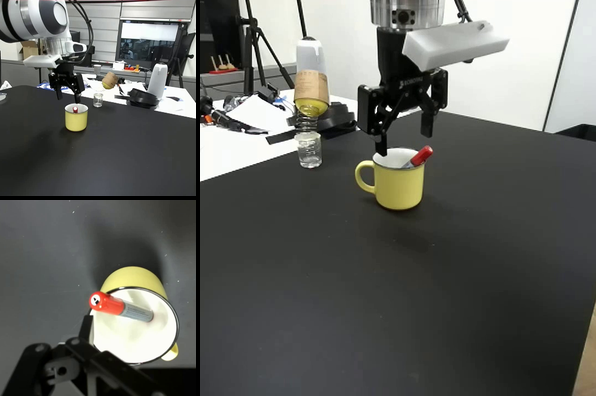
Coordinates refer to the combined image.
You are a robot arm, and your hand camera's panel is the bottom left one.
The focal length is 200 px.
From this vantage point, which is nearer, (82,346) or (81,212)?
(82,346)

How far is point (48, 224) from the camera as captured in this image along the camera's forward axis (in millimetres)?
258

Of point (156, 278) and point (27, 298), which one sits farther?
point (27, 298)

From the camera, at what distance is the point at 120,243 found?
0.829ft

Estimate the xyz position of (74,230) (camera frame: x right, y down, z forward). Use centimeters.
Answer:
(-2.9, -8.5, 25.6)

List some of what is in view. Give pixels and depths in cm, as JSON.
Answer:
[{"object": "marker", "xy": [124, 307], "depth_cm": 19.6}]

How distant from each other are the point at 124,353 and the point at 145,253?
127 mm

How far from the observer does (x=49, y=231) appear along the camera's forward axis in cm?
26.2

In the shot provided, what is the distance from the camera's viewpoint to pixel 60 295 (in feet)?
0.99

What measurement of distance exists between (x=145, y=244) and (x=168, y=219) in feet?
0.13

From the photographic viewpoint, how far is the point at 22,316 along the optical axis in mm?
331

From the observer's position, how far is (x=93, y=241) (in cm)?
25.7

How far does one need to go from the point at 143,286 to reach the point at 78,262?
112mm

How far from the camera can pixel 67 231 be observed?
257 mm

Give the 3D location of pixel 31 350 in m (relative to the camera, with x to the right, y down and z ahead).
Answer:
(-0.034, 0.027, 0.106)

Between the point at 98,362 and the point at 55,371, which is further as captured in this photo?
the point at 55,371

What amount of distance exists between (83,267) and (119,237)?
0.06 m

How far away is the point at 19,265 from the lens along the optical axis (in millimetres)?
291
